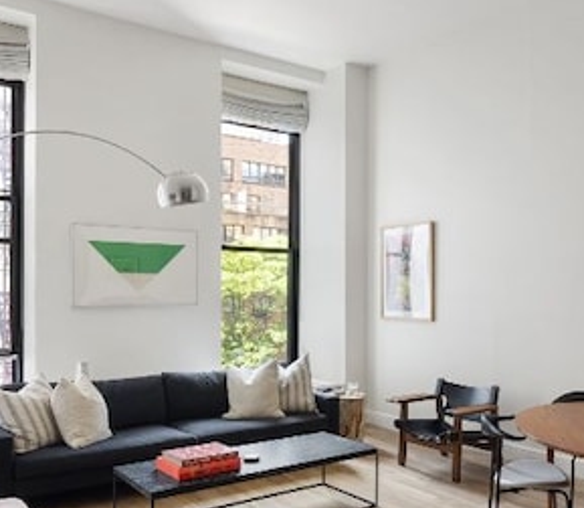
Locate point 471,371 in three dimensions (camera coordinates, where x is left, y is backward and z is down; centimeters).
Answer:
(-143, -516, 93)

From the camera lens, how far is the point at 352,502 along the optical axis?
407 centimetres

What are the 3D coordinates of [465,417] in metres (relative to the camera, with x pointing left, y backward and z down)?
(-1.19, -4.44, 1.12)

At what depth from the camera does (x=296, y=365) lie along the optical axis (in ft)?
17.4

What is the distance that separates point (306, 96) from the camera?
263 inches

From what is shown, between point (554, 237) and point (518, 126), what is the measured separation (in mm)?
897

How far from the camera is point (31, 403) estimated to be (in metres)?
4.22

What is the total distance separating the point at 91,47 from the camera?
5294mm

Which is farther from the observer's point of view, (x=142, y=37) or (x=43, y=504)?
(x=142, y=37)

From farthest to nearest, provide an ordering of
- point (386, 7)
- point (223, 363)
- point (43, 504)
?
point (223, 363) > point (386, 7) > point (43, 504)

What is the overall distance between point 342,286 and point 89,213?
229 cm

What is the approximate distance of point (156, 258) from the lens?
5505mm

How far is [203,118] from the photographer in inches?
228

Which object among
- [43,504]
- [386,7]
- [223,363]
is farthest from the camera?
[223,363]

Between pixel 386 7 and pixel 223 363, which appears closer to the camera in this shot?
pixel 386 7

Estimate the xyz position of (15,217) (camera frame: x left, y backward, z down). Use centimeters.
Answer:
(206, -520, -26)

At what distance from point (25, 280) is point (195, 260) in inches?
51.5

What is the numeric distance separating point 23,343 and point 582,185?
13.7ft

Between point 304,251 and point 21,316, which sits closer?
point 21,316

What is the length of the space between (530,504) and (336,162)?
3513mm

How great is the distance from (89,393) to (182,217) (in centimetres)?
179

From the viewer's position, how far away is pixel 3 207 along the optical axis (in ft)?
16.9

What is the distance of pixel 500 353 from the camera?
16.2 ft
